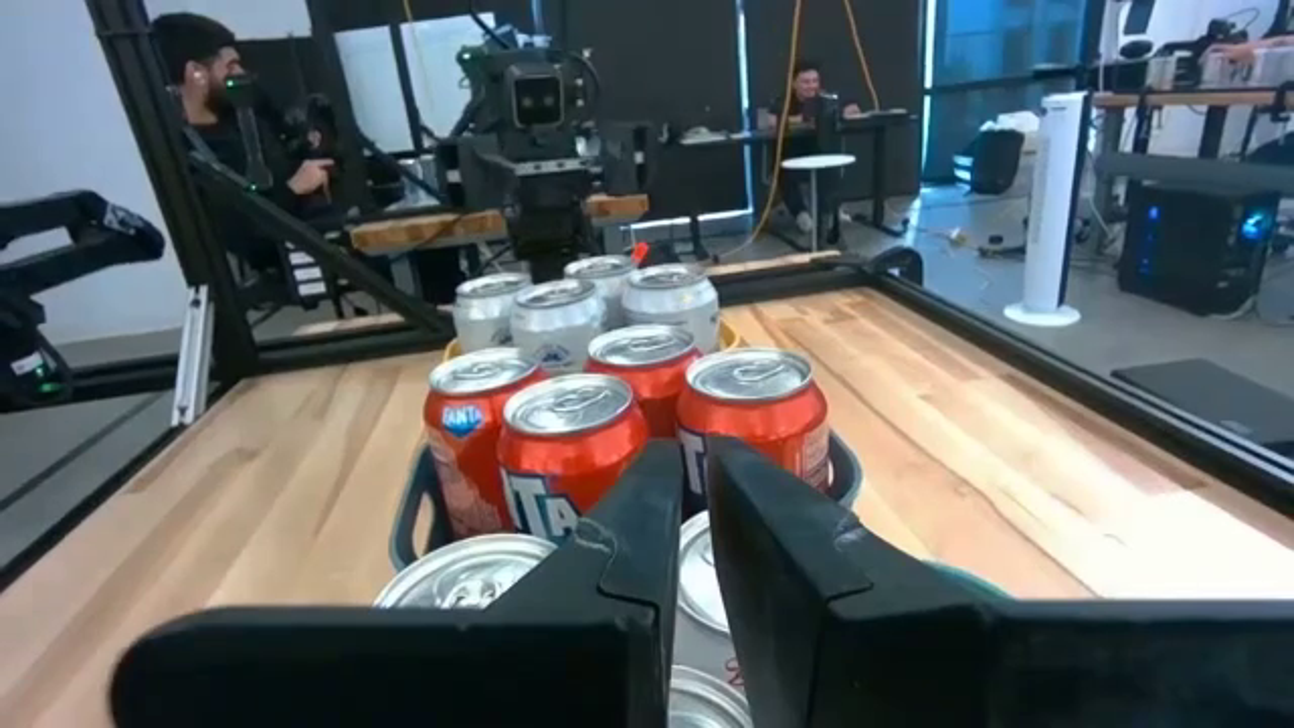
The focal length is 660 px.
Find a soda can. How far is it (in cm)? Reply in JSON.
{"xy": [573, 441], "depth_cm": 24.6}
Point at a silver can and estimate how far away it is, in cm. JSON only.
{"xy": [672, 296], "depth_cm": 42.2}
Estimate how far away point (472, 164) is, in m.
0.528
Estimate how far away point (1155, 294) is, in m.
2.960
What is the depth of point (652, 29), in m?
3.879
